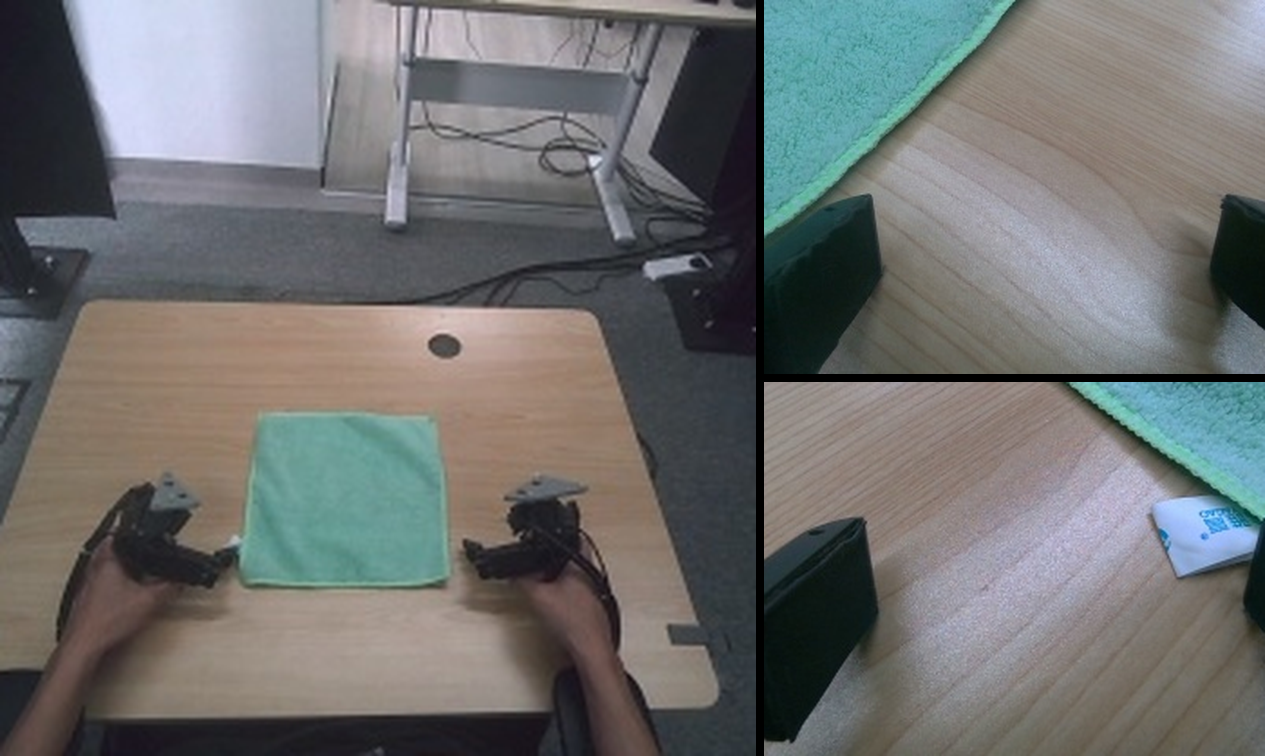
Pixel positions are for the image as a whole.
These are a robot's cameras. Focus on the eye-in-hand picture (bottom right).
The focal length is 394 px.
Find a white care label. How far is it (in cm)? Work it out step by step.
Pixel: (1200, 533)
Opposite edges: (1162, 542), (1248, 519)
Size in pixels = √((1248 - 1162)² + (542 - 519)²) = 89 px
Real size ≈ 2.4 cm
Depth = focal length · real size / size in pixels = 394 · 2.4 / 89 = 10.6 cm
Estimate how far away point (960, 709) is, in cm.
8.8
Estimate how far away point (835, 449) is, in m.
0.115
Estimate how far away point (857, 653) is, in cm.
9.2
